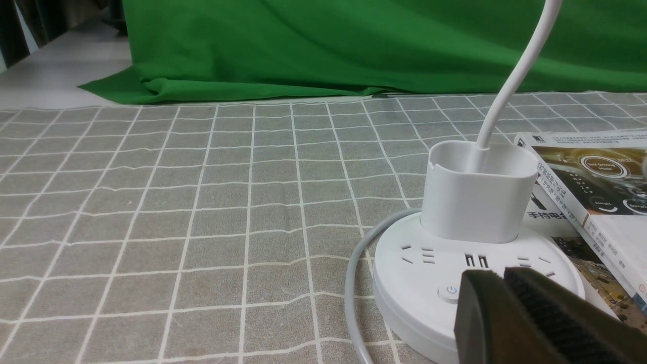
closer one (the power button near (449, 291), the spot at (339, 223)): the power button near (449, 291)
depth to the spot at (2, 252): 367 millimeters
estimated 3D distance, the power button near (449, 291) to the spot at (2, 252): 346 millimeters
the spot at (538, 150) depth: 411 millimeters
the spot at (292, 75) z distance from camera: 622 millimeters
